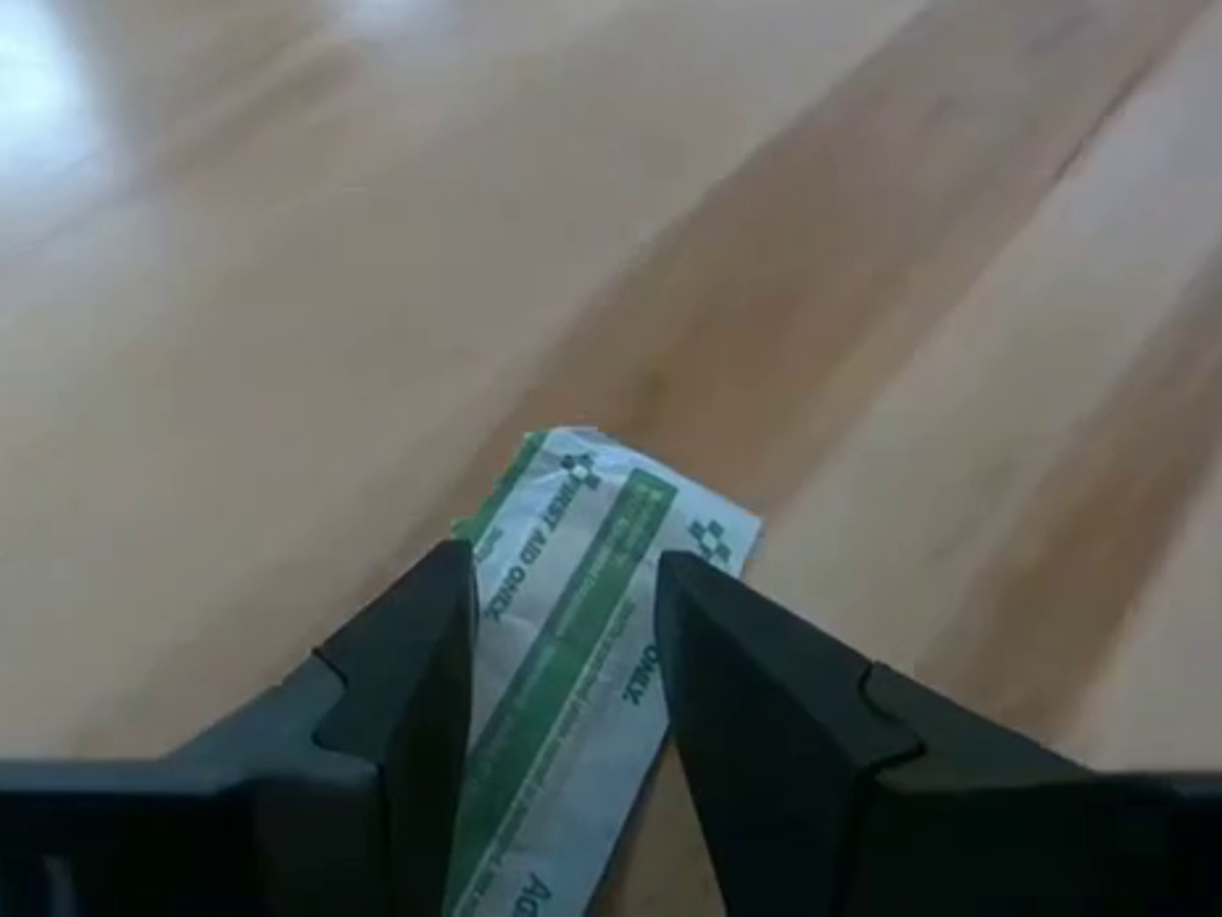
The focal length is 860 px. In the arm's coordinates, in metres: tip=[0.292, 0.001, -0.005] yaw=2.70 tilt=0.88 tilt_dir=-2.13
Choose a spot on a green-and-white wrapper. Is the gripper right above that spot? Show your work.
Green-and-white wrapper: pixel (588, 602)
Going straight down, the gripper lands at: (578, 598)
Offset right in the image: about 0.000 m
Offset up in the image: about -0.002 m
Image right, in the arm's axes = (cos(yaw), sin(yaw)) = (cos(2.70), sin(2.70)) = (-0.904, 0.427)
Image up, in the arm's axes = (-sin(yaw), cos(yaw)) = (-0.427, -0.904)
Move = offset right * image right + offset up * image up = 0.000 * (-0.904, 0.427) + (-0.002) * (-0.427, -0.904) = (0.001, 0.002) m
Target = tip + move = (0.292, 0.001) + (0.001, 0.002) = (0.293, 0.003) m
Distance to move = sqrt(0.001^2 + 0.002^2) = 0.002 m
Lined up (within 0.02 m)? 0.002 < 0.02, so yes
